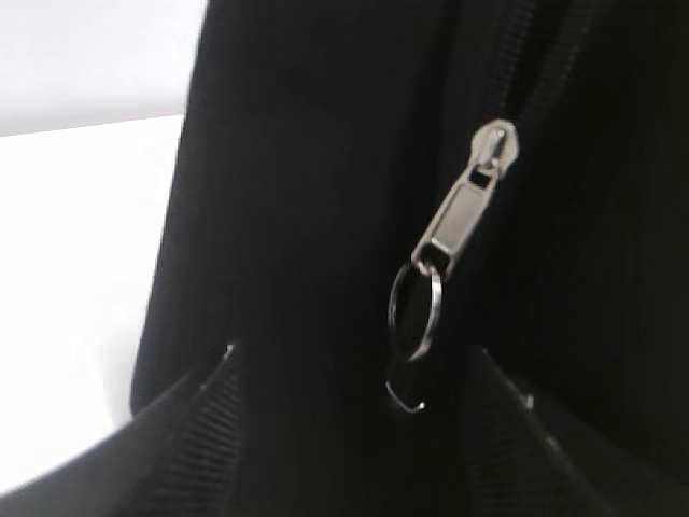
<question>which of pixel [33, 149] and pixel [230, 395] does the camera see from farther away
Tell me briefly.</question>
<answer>Pixel [33, 149], by depth.</answer>
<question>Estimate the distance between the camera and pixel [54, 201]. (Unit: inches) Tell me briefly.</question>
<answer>Roughly 10.3 in from the viewpoint.</answer>
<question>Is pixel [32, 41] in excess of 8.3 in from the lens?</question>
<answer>yes</answer>
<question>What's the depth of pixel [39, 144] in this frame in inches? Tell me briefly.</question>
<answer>Somewhere near 12.1 in.</answer>
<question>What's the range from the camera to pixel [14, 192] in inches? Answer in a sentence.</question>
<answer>That's 10.3 in.</answer>
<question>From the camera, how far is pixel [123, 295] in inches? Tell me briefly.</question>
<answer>About 8.5 in from the camera.</answer>
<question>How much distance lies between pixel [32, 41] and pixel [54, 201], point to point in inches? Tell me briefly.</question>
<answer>4.6 in</answer>
